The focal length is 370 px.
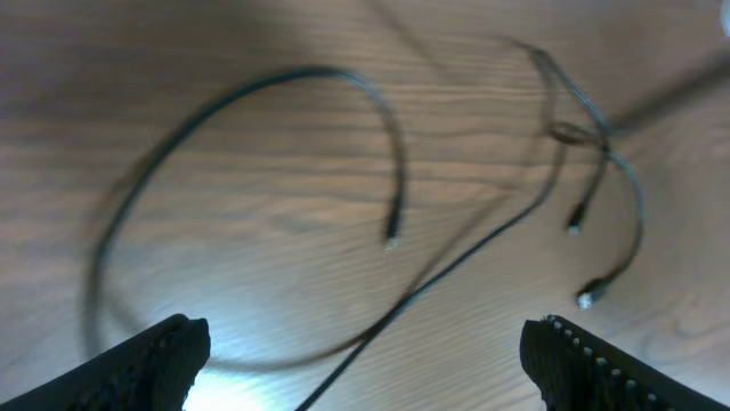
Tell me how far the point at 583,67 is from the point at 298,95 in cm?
29.7

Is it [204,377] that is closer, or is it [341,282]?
[204,377]

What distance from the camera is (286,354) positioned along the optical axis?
0.218 metres

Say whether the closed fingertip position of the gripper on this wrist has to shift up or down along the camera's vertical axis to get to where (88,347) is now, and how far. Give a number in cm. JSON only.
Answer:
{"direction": "down", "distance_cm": 3.3}

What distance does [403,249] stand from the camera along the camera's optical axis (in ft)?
0.845

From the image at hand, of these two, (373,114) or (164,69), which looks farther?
(373,114)

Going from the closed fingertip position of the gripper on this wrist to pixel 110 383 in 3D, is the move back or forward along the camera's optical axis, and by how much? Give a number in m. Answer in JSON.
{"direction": "back", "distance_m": 0.031}

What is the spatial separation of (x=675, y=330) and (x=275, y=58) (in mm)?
531

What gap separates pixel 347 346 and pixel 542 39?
1.019 ft

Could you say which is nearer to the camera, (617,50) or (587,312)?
(587,312)

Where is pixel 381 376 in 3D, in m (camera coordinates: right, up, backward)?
(0.009, -0.114, -0.248)

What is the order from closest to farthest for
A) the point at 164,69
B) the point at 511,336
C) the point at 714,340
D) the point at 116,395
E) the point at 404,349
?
1. the point at 116,395
2. the point at 164,69
3. the point at 404,349
4. the point at 511,336
5. the point at 714,340

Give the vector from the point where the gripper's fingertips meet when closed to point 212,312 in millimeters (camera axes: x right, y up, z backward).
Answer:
(-83, -24, -104)

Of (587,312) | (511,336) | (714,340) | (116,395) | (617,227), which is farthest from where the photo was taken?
(714,340)

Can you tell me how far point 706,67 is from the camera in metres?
0.489

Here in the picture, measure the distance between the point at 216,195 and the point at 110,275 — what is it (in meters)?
0.063

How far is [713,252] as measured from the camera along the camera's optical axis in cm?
49.0

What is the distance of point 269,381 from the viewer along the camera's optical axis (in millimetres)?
213

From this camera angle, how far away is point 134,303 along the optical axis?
0.183 metres

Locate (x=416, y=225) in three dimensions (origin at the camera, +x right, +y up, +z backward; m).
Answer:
(0.035, -0.014, -0.264)

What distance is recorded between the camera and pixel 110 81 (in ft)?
0.591

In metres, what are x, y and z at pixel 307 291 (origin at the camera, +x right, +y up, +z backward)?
(-0.036, -0.052, -0.225)

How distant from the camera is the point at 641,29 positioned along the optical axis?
0.415 metres

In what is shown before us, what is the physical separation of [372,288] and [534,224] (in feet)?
0.545

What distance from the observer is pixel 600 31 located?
1.237ft

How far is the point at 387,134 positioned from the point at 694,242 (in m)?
0.462

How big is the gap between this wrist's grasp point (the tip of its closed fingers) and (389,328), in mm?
164
